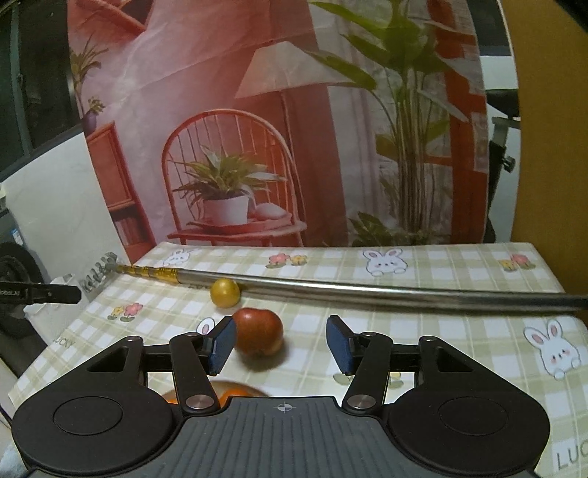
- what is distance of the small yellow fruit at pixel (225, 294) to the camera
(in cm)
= 41.1
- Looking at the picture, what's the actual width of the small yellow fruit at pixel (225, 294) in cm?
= 4.7
